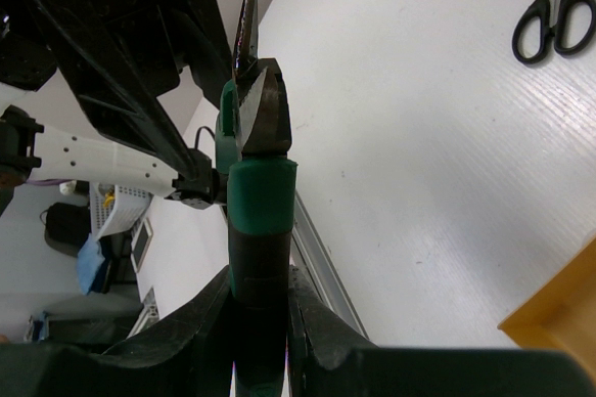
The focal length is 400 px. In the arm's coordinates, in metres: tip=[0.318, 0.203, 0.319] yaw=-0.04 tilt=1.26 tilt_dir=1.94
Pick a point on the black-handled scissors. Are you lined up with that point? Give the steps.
Black-handled scissors: at (553, 5)
Where the gripper would land, going straight down: (553, 288)
Offset right in the picture ≈ 0.030 m
Offset up in the picture ≈ 0.243 m
Picture right, in the arm's axes = (cos(yaw), sin(yaw)) = (cos(-0.04), sin(-0.04)) = (0.999, -0.040)
Picture up, in the arm's axes = (-sin(yaw), cos(yaw)) = (0.040, 0.999)
Move = offset right × picture right + offset up × picture up = 0.030 × (0.999, -0.040) + 0.243 × (0.040, 0.999) = (0.040, 0.242) m
Target = tip + move = (0.318, 0.203) + (0.040, 0.242) = (0.358, 0.445) m
Length of the move = √(0.040² + 0.242²) = 0.245 m
Lined up (within 0.02 m)? 0.245 ≥ 0.02, so no
